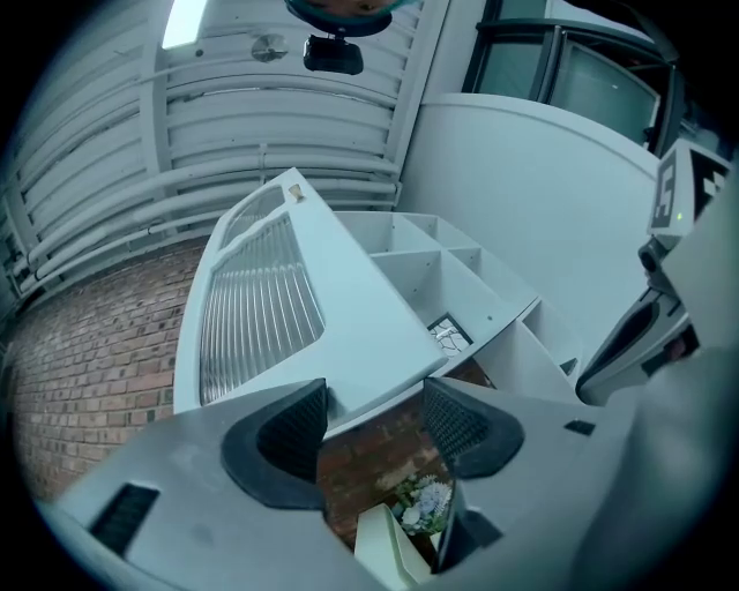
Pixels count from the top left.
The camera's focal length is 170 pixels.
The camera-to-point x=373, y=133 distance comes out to 1.228 metres.
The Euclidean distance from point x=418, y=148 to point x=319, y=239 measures 1.681 metres.
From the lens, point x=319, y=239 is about 0.142 metres away.
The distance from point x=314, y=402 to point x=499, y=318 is 0.528 metres.
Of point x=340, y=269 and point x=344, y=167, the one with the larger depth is point x=344, y=167.
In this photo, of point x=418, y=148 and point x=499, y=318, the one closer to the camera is point x=499, y=318.
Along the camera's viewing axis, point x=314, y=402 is 0.074 metres out.
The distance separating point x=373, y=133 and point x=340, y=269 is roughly 1.800 metres.
